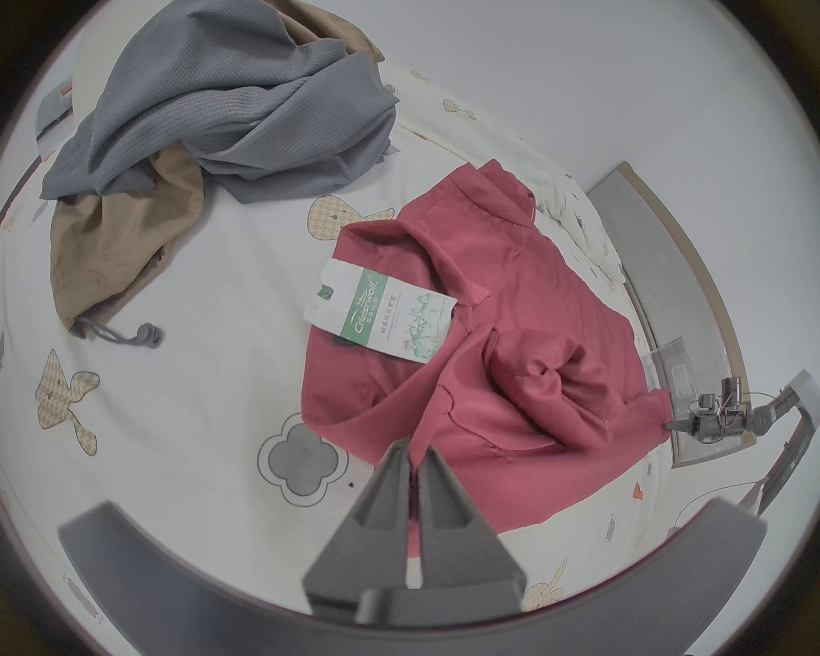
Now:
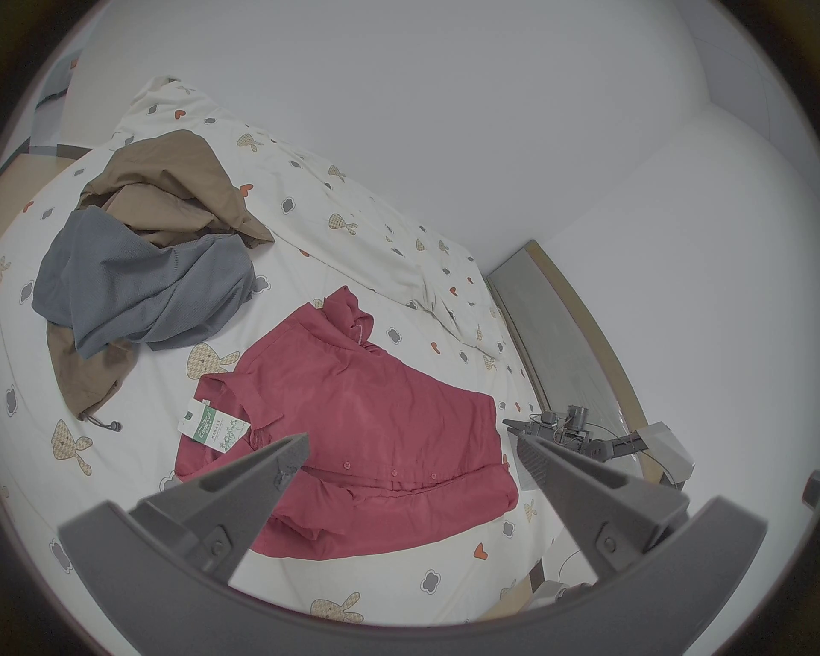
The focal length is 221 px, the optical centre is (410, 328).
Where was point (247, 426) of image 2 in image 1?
[452, 302]
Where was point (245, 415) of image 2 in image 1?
[442, 285]
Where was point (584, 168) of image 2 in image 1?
out of view
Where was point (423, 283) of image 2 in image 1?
[552, 181]
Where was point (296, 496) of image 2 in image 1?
[553, 423]
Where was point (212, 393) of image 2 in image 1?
[366, 258]
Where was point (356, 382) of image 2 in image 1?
[534, 271]
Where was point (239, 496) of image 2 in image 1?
on the gripper
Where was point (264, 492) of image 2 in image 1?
on the gripper
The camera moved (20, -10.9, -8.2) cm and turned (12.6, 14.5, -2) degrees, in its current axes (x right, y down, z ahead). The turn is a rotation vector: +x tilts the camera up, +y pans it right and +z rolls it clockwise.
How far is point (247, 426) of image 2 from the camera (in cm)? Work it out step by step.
Same point in image 1: (452, 302)
Lens distortion: too large to triangulate
Estimated depth ≈ 23.3 cm
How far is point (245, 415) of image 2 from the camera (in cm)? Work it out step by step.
Same point in image 1: (442, 285)
Lens distortion: too large to triangulate
Estimated depth ≈ 24.2 cm
